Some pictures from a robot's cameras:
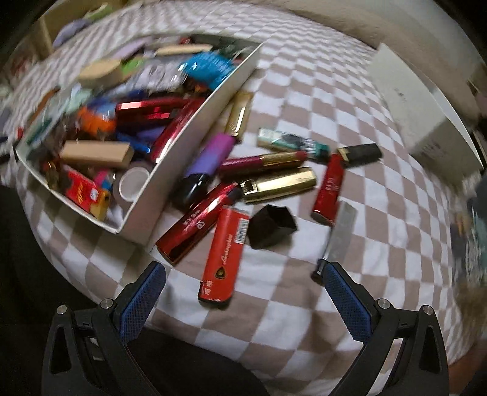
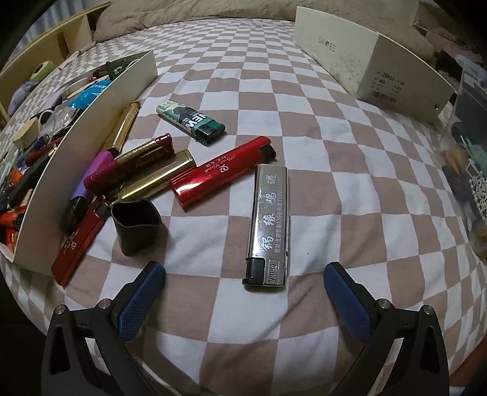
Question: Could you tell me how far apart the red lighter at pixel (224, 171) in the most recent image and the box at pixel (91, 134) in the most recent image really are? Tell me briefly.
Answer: It's about 5.7 in.

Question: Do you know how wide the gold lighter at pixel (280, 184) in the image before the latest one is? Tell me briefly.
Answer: The gold lighter at pixel (280, 184) in the image before the latest one: about 0.9 in.

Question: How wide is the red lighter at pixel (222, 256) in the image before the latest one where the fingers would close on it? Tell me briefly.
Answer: 0.9 in or so.

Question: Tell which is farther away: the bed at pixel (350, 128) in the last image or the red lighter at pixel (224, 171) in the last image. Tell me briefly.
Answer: The bed lies farther out.

